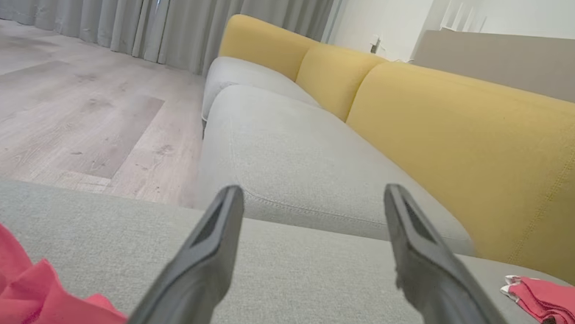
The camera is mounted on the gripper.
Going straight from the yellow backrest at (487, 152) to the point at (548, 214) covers 20.3 cm.
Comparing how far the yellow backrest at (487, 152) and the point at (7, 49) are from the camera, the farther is the point at (7, 49).
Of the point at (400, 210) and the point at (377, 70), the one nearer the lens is the point at (400, 210).
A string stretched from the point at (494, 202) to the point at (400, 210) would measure 81.8 cm.
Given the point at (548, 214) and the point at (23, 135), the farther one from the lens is the point at (23, 135).
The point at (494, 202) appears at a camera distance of 77.9 cm.
